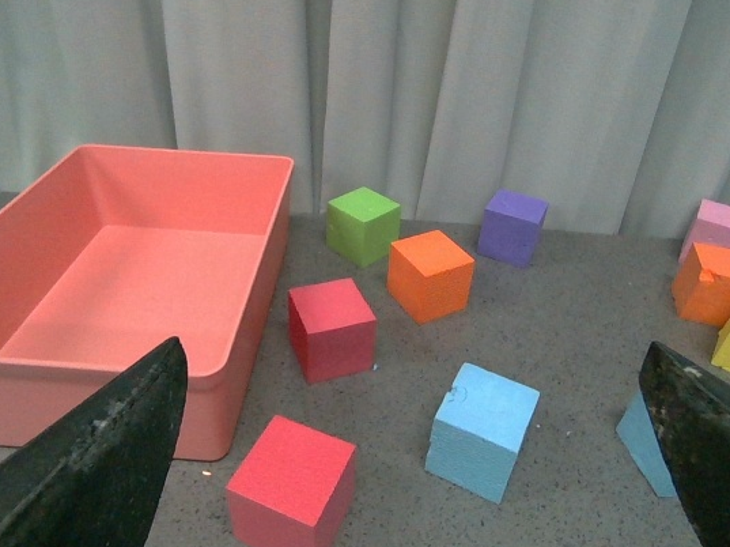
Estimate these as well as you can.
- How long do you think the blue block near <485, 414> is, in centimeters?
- I'd guess 8.1 cm.
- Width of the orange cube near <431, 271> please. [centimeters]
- Approximately 9.5 cm.
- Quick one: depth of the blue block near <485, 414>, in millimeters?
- It's 370 mm away.
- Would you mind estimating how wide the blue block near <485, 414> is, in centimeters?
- Roughly 5.7 cm.
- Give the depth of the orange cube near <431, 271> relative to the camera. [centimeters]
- Maybe 50.9 cm.
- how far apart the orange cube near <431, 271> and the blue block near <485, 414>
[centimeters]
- About 16.9 cm apart.
